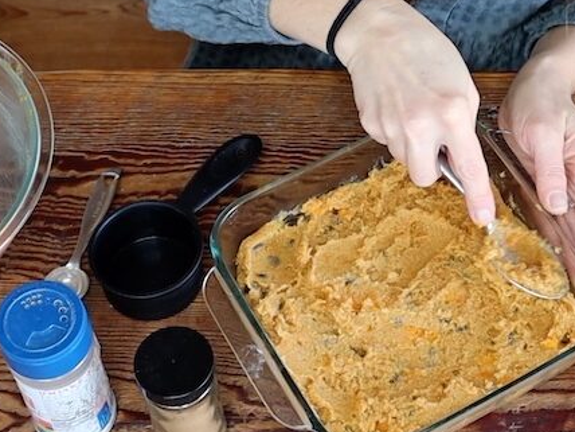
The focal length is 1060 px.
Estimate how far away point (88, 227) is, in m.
1.166
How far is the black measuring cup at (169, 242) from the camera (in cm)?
111.4
